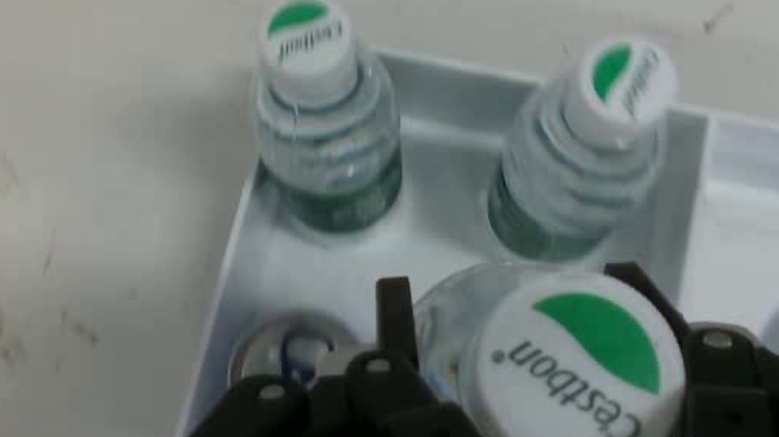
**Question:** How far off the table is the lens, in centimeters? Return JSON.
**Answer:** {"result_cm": 46.9}

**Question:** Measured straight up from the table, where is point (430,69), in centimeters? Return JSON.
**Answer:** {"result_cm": 7.3}

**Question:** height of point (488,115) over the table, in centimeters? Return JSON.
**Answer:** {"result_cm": 2.8}

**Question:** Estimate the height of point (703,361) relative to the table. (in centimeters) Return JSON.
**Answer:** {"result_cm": 32.1}

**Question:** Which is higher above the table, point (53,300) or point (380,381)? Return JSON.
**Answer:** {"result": "point (380,381)"}

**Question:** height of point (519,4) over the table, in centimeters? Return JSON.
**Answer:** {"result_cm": 0.0}

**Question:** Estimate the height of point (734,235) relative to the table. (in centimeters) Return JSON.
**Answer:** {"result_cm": 7.8}

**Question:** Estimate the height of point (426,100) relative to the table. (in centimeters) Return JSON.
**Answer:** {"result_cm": 3.3}

